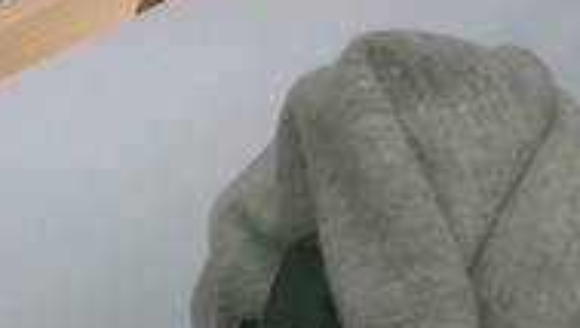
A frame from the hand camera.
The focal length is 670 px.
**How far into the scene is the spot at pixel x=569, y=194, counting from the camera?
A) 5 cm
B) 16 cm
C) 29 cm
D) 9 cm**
D)

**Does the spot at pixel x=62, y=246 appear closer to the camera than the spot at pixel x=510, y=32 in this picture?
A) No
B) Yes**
B)

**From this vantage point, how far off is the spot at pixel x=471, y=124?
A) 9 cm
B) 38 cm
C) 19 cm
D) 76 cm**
A)

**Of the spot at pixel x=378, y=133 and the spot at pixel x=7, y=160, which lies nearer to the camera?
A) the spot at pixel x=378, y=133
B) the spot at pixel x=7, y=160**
A)

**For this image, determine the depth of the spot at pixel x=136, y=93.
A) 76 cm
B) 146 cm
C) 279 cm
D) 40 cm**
D)

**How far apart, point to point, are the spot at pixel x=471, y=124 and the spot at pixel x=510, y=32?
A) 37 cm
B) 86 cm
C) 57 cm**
A)

